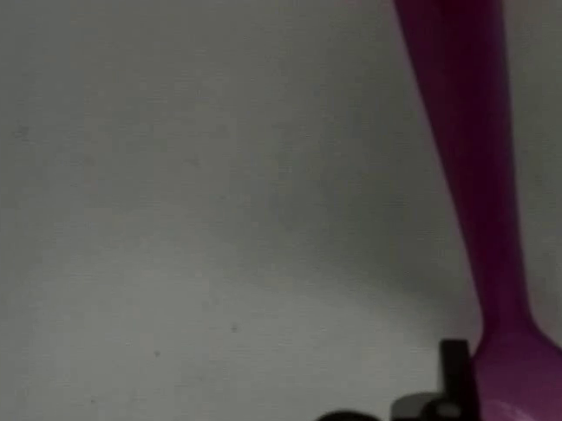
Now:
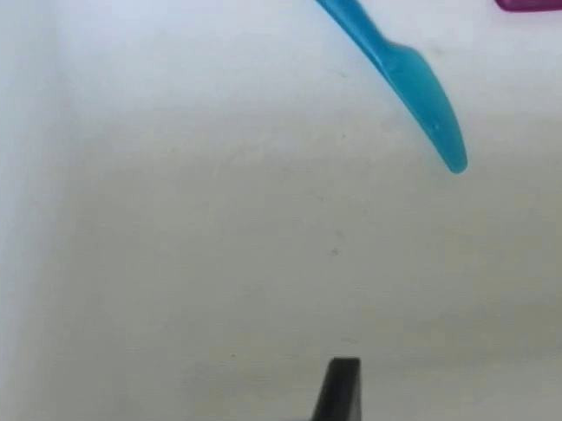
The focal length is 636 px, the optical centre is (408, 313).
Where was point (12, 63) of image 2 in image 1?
out of view
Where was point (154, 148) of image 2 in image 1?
out of view
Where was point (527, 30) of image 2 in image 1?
out of view
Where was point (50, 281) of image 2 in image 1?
out of view
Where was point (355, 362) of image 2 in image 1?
on the gripper
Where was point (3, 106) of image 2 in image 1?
out of view
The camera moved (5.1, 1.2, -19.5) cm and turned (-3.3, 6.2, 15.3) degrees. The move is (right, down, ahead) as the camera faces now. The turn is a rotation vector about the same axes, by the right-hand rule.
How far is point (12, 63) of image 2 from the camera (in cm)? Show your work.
Match in image 1: out of view, so can't triangulate
Estimated depth ≈ 23.5 cm
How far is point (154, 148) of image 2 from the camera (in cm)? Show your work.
Match in image 1: out of view, so can't triangulate
Estimated depth ≈ 32.0 cm
